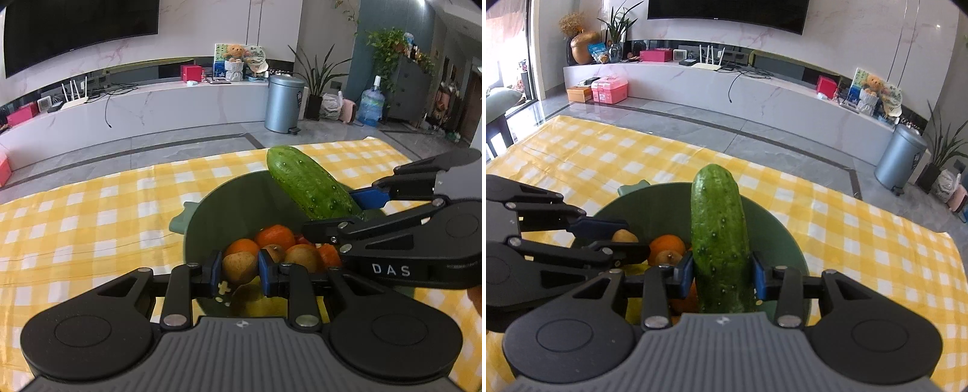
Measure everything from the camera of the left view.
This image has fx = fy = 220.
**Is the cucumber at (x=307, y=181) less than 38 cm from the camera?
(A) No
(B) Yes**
(B)

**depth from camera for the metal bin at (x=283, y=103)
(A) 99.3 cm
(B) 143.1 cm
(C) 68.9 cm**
(B)

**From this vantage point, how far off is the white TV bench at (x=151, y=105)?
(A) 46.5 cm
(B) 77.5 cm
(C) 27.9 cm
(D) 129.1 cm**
(D)

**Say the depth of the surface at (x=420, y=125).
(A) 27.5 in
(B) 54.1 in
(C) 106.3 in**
(C)

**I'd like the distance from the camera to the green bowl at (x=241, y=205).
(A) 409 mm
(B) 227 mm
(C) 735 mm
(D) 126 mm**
(B)

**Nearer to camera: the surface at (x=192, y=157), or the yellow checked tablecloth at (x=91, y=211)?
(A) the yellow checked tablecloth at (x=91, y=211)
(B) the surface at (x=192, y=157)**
(A)

